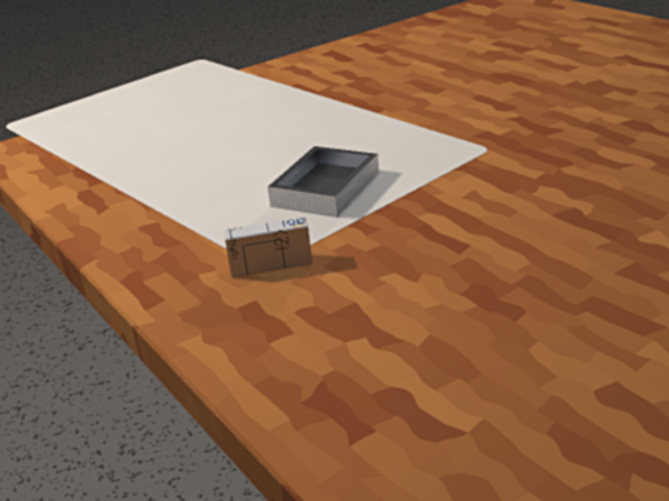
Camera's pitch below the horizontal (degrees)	31
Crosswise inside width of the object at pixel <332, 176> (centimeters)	4
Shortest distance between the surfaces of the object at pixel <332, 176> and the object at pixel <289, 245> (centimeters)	5
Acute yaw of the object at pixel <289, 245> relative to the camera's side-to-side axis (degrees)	10
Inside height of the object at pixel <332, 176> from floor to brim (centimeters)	1
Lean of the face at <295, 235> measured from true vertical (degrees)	2
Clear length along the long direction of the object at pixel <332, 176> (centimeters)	6
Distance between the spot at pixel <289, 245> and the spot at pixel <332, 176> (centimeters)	12
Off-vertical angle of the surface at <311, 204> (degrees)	0
